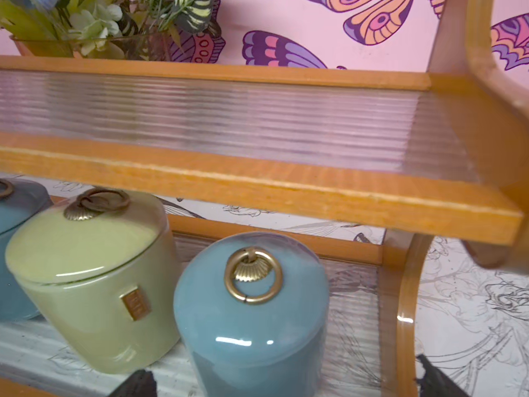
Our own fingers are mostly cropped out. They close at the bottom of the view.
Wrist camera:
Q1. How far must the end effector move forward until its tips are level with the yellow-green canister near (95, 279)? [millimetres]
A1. 53

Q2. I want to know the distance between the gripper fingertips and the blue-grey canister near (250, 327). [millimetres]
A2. 31

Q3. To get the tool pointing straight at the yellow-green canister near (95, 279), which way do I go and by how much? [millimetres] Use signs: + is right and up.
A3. (-97, 2)

